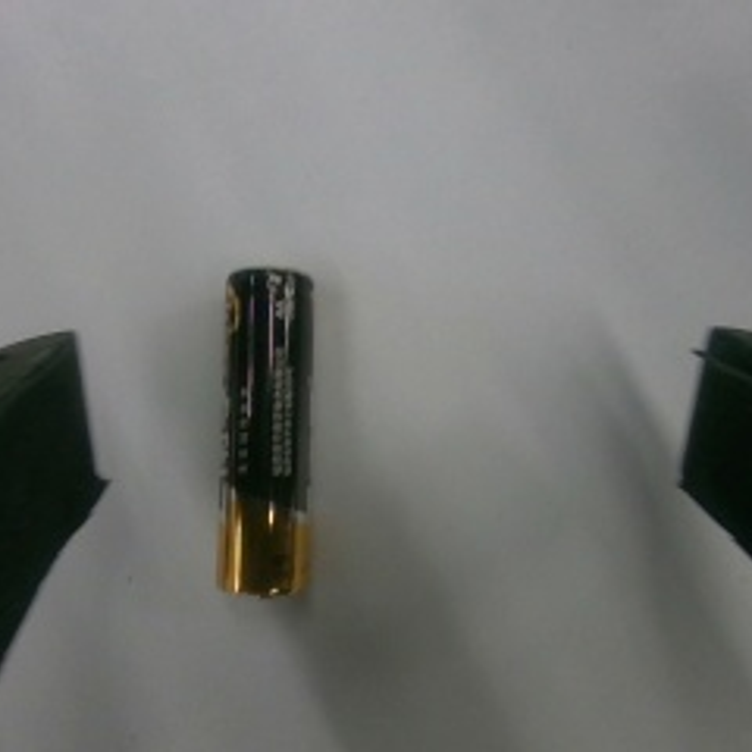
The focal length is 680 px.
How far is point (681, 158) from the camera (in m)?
0.114
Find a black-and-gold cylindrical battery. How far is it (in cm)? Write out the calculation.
Position in the image: (267, 437)
Opposite edges: (263, 596), (268, 271)
Apparent span = √((268 - 263)² + (596 - 271)²) = 325 px
Physical span ≈ 5.0 cm
Depth = focal length × physical span / apparent span = 680 × 5.0 / 325 = 10.5 cm
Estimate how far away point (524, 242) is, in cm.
11.4
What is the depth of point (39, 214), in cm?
12.0
